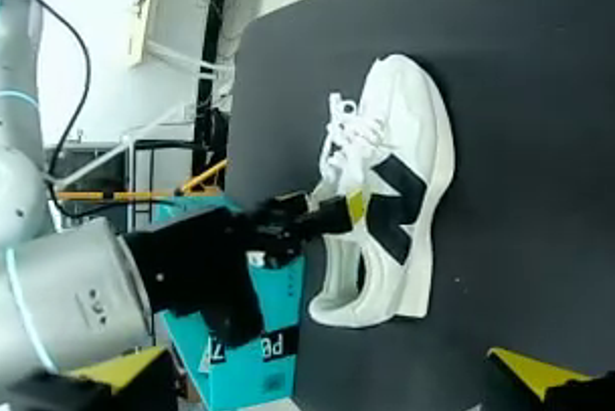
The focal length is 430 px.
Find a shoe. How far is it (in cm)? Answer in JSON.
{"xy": [391, 140], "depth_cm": 40.7}
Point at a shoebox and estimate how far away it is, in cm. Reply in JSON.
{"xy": [243, 377], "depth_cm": 65.2}
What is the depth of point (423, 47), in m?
0.445
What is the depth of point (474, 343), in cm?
39.7
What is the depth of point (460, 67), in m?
0.404
